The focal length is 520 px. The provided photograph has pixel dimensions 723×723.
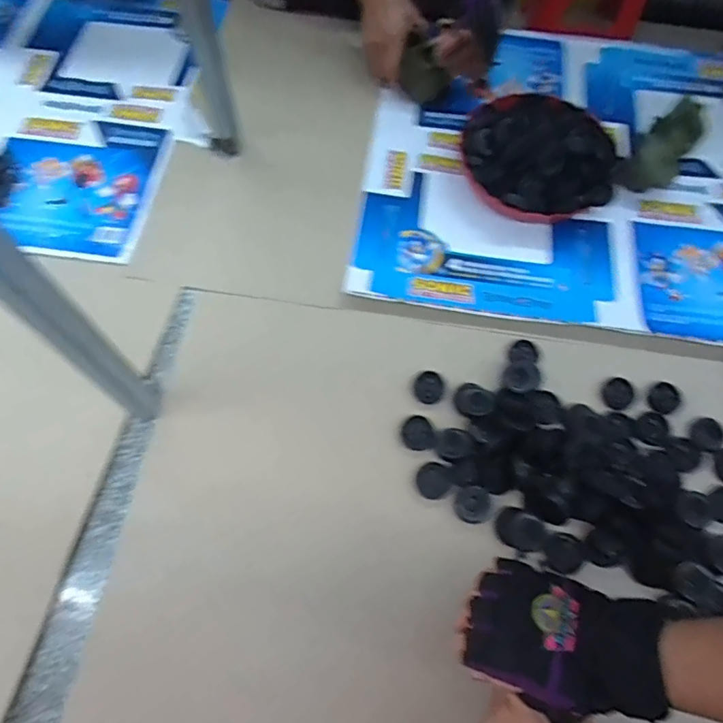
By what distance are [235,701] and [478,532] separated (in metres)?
0.31

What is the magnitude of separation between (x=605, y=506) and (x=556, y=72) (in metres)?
0.79

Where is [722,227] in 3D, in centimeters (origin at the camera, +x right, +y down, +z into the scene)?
(56.8, -21.1, 81.7)

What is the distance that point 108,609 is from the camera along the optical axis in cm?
56.8

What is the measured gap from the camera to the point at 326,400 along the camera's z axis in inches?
26.54

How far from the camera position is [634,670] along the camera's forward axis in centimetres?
42.6

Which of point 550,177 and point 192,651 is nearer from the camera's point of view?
point 192,651

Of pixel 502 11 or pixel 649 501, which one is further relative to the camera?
pixel 502 11

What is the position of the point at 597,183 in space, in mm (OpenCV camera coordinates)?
(352, -266, 775)

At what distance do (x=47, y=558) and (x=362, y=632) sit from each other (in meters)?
0.47

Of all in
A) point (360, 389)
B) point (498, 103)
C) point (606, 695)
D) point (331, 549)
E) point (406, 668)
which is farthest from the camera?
point (498, 103)

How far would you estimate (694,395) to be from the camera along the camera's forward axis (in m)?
0.68

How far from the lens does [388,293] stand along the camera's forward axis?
739 millimetres

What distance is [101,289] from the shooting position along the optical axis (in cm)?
78.2

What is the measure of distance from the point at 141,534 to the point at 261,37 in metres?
0.95

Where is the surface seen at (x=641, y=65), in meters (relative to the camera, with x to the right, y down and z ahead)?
(0.515, -0.544, 0.955)

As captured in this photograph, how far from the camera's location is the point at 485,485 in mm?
606

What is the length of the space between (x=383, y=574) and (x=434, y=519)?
89 millimetres

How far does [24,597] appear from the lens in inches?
26.91

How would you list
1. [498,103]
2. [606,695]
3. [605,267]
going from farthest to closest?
[498,103], [605,267], [606,695]

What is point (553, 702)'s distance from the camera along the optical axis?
1.427 ft

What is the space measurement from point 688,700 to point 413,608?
253 mm

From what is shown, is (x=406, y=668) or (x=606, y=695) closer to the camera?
(x=606, y=695)
